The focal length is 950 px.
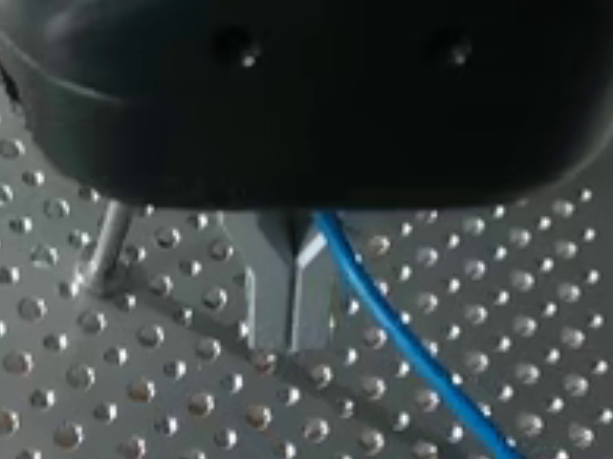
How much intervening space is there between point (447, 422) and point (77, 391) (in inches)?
5.09

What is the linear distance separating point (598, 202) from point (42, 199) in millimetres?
231

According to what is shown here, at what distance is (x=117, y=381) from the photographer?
301 mm

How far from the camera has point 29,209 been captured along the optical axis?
0.32 m

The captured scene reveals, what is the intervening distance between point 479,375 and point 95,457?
14.3 cm

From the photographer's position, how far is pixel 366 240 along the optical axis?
364 mm

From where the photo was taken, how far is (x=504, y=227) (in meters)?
0.39

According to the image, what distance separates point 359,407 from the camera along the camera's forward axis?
0.33 m

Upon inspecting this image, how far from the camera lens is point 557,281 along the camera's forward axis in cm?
38.5

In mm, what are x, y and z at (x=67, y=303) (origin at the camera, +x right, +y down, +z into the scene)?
(-79, 24, 308)

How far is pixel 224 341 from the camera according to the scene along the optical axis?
32.2cm

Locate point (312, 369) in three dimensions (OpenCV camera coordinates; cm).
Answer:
(0.2, 4.8, 32.9)

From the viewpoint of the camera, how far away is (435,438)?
1.083 feet

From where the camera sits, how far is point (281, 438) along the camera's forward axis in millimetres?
311

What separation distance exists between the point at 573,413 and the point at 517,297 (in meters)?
0.05

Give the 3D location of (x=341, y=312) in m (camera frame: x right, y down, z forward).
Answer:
(0.012, 0.030, 0.343)
